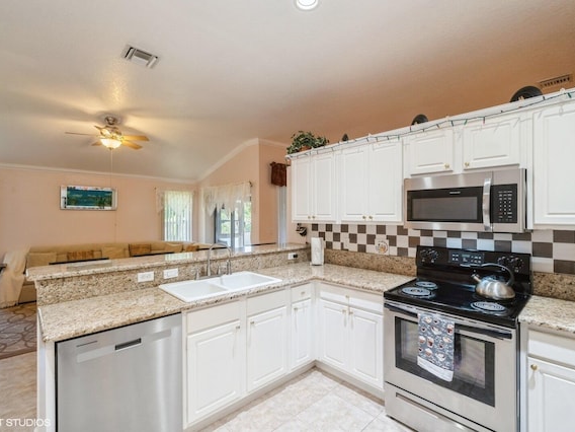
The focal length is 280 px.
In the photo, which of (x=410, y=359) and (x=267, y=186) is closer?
(x=410, y=359)

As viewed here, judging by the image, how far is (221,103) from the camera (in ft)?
11.2

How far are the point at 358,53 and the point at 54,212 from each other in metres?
6.32

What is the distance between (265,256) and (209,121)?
2.28 meters

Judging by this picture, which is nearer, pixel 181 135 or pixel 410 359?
pixel 410 359

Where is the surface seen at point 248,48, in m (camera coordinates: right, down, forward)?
(-0.32, -1.39, 2.29)

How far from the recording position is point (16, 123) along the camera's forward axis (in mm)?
3853

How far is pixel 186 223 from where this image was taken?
23.8 feet

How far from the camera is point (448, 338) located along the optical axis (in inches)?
65.2

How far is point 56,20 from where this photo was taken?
203 centimetres

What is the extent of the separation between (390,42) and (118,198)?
20.6 feet

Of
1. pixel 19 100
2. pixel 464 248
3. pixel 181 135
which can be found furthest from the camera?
pixel 181 135

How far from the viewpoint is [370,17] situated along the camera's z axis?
1.88m

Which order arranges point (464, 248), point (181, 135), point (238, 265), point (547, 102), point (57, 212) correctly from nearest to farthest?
1. point (547, 102)
2. point (464, 248)
3. point (238, 265)
4. point (181, 135)
5. point (57, 212)

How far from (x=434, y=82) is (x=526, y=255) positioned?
1696 mm

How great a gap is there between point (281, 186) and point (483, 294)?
368 centimetres

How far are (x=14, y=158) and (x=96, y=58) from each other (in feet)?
13.2

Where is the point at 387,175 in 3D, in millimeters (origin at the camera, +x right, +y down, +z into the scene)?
(856, -342, 2347)

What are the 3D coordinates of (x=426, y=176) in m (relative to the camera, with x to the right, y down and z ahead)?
(1.08, -0.30, 2.13)

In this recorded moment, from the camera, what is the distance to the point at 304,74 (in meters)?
2.63

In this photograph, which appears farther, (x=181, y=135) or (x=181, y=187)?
(x=181, y=187)

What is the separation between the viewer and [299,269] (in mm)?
2862

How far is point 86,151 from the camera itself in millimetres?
5064
